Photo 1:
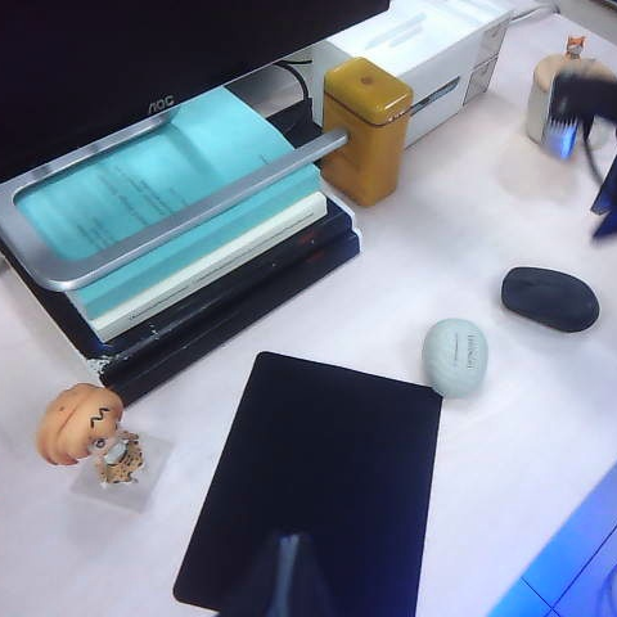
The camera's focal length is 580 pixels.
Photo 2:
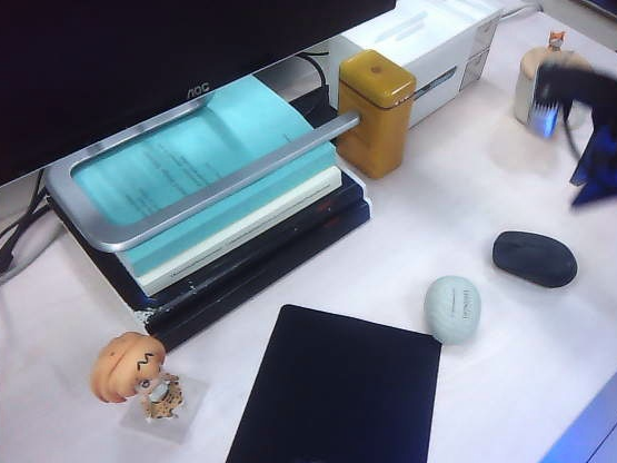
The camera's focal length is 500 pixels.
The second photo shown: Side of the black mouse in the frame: right.
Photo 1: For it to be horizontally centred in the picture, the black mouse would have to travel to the left.
